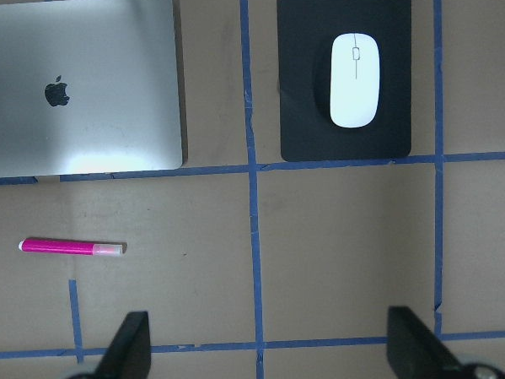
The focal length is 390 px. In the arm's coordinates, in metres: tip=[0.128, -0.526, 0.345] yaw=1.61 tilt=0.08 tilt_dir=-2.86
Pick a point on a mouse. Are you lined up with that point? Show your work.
Mouse: pixel (354, 53)
Spot straight below the gripper: (252, 210)
Gap right in the picture ≈ 0.125 m
Gap up in the picture ≈ 0.190 m
Picture right, in the arm's axes = (cos(yaw), sin(yaw)) = (cos(1.61), sin(1.61)) = (-0.039, 0.999)
Picture up, in the arm's axes = (-sin(yaw), cos(yaw)) = (-0.999, -0.039)
Move = gap right * picture right + gap up * picture up = 0.125 * (-0.039, 0.999) + 0.190 * (-0.999, -0.039) = (-0.195, 0.117) m
New position = tip + move = (0.128, -0.526) + (-0.195, 0.117) = (-0.067, -0.409) m
Length of the move = sqrt((-0.195)^2 + 0.117^2) = 0.227 m
Lined up (within 0.02 m)? 0.227 >= 0.02, so no
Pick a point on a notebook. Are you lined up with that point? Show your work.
Notebook: pixel (72, 92)
Spot straight below the gripper: (252, 210)
Gap right in the picture ≈ -0.223 m
Gap up in the picture ≈ 0.156 m
Picture right, in the arm's axes = (cos(yaw), sin(yaw)) = (cos(1.61), sin(1.61)) = (-0.039, 0.999)
Picture up, in the arm's axes = (-sin(yaw), cos(yaw)) = (-0.999, -0.039)
Move = gap right * picture right + gap up * picture up = -0.223 * (-0.039, 0.999) + 0.156 * (-0.999, -0.039) = (-0.147, -0.229) m
New position = tip + move = (0.128, -0.526) + (-0.147, -0.229) = (-0.019, -0.755) m
Length of the move = sqrt((-0.147)^2 + (-0.229)^2) = 0.272 m
Lined up (within 0.02 m)? 0.272 >= 0.02, so no
